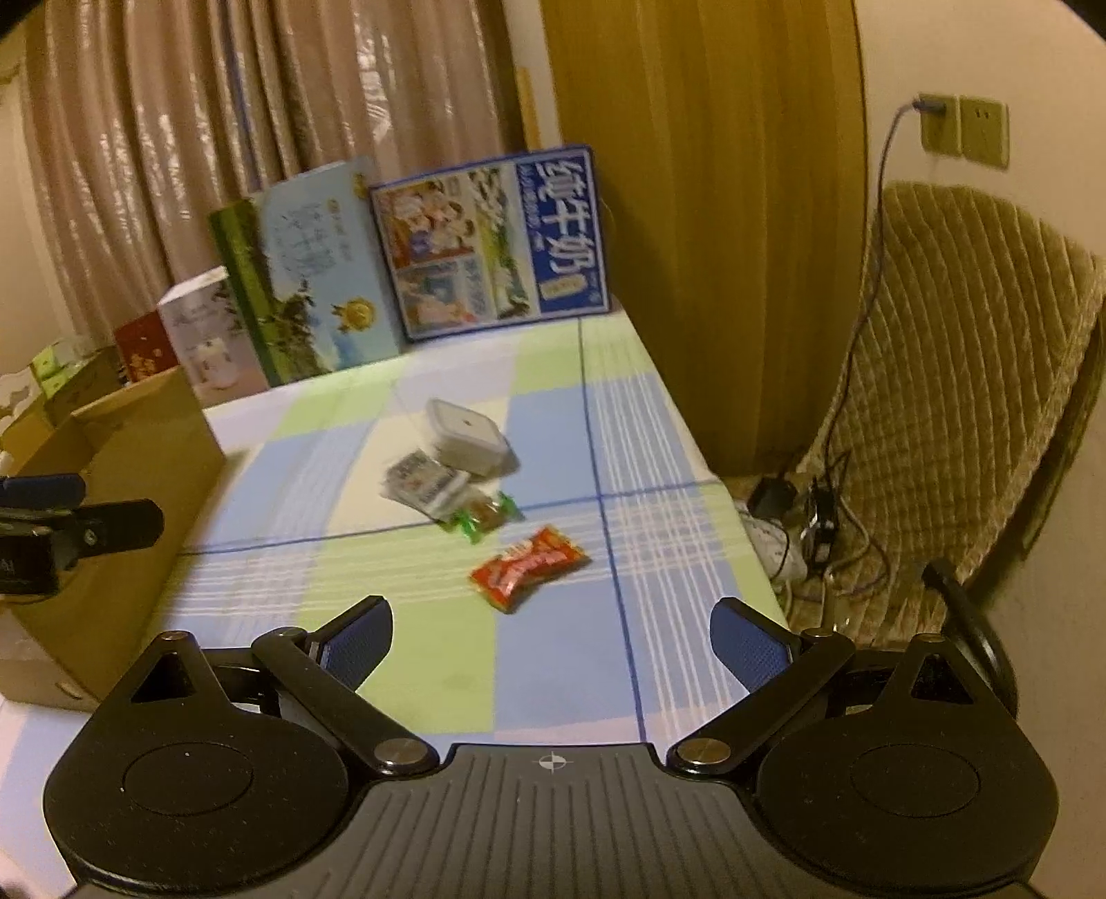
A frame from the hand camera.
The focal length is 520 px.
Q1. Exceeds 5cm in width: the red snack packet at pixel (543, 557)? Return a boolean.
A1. False

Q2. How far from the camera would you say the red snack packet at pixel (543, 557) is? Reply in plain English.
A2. 32.1cm from the camera.

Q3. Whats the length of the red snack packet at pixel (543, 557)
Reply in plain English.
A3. Around 6.6cm, longest side.

